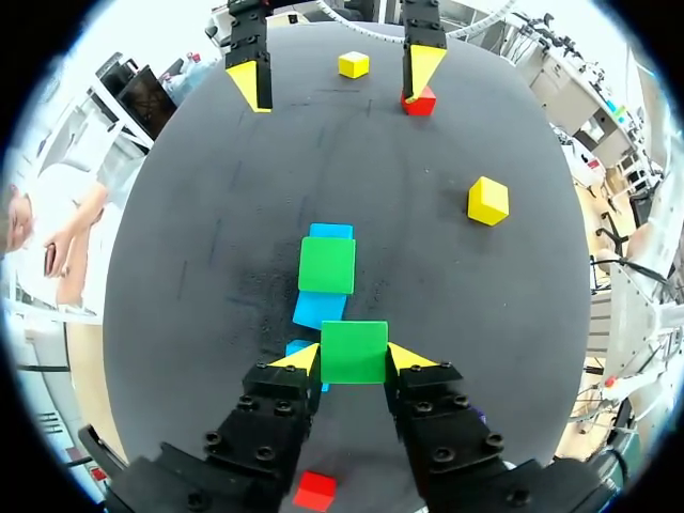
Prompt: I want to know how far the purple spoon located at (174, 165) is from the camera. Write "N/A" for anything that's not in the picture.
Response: N/A

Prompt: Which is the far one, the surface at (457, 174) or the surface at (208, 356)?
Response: The surface at (457, 174).

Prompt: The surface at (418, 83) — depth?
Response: Approx. 9.1 centimetres.

